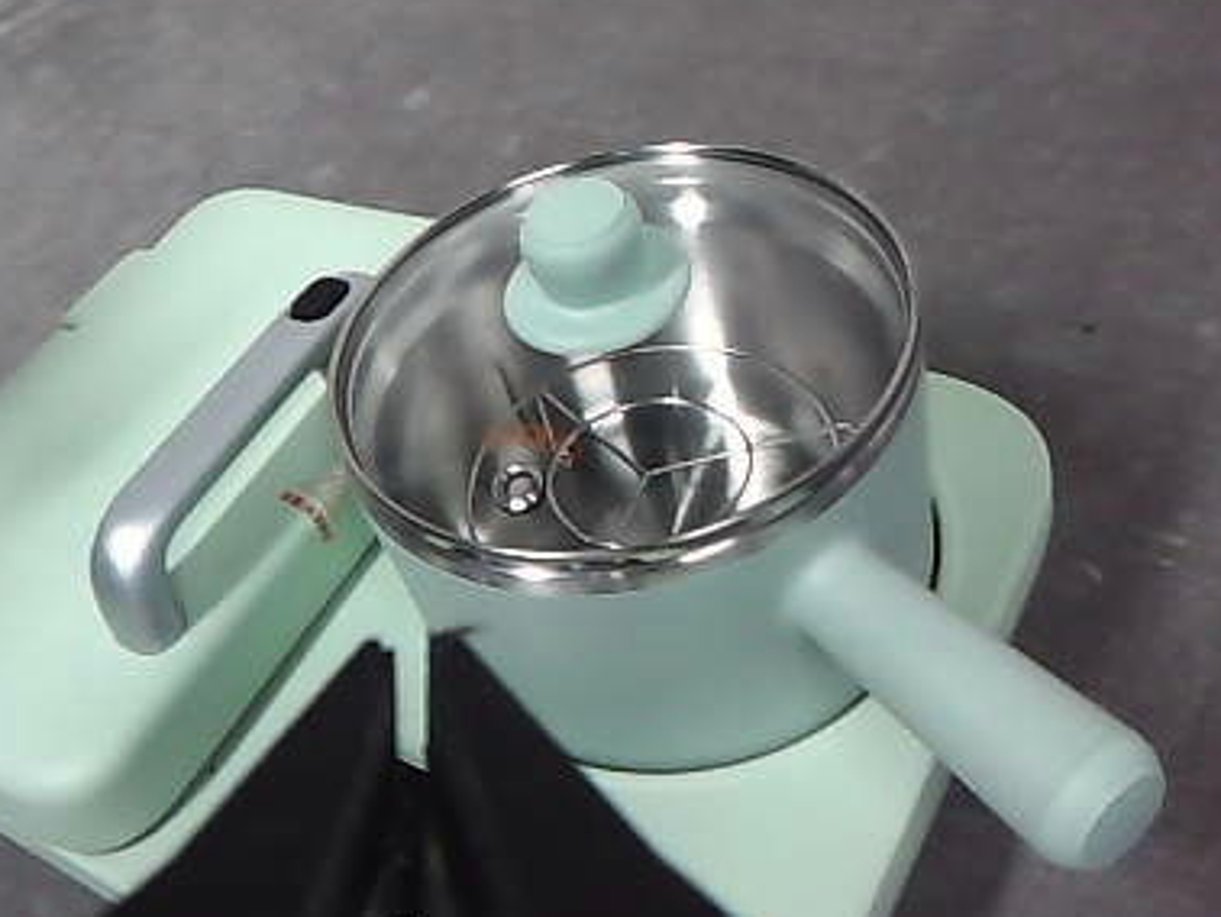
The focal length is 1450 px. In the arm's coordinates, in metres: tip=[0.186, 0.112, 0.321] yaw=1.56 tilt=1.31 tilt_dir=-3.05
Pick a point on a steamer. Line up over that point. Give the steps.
Steamer: at (637, 421)
Spot straight below the gripper: below the image
Offset right in the image ≈ 0.009 m
Offset up in the image ≈ 0.217 m
Image right, in the arm's axes = (cos(yaw), sin(yaw)) = (cos(1.56), sin(1.56)) = (0.011, 1.000)
Image up, in the arm's axes = (-sin(yaw), cos(yaw)) = (-1.000, 0.011)
Move = offset right × image right + offset up × image up = 0.009 × (0.011, 1.000) + 0.217 × (-1.000, 0.011) = (-0.217, 0.011) m
Goal = tip + move = (0.186, 0.112) + (-0.217, 0.011) = (-0.031, 0.123) m
Distance to move = √((-0.217)² + 0.011²) = 0.217 m
Lined up to begin with (within 0.02 m)? 0.217 ≥ 0.02, so no
